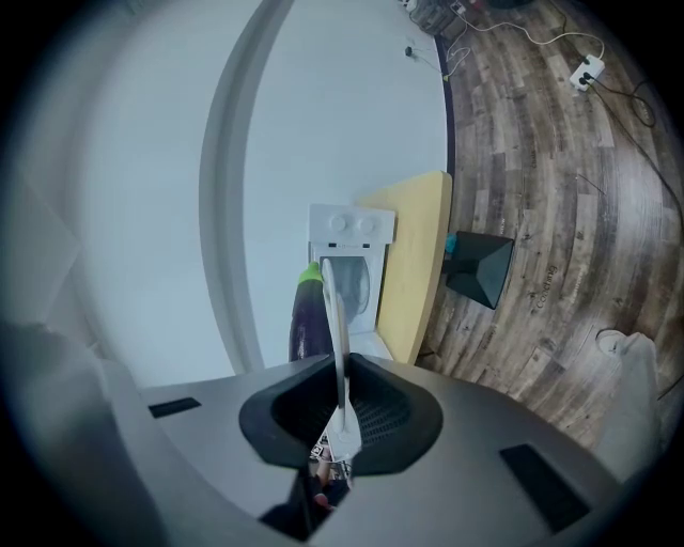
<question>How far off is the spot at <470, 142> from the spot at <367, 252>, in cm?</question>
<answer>116.5 cm.</answer>
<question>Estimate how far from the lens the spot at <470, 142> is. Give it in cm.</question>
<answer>74.3 cm.</answer>
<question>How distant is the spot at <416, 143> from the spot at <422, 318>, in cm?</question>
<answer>106.0 cm.</answer>
